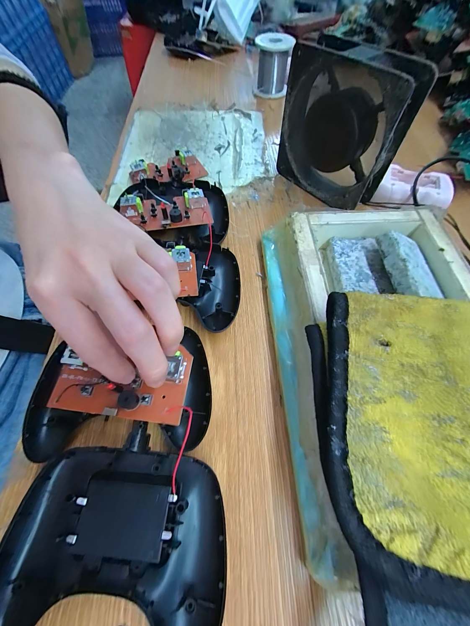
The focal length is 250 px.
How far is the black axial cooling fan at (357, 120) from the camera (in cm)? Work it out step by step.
Edges: (370, 44), (330, 207)
Actual size ≈ 17.6 cm
Size in pixels = √((370 - 330)² + (207 - 44)²) = 168 px
Depth = focal length × actual size / size in pixels = 250 × 17.6 / 168 = 26.2 cm
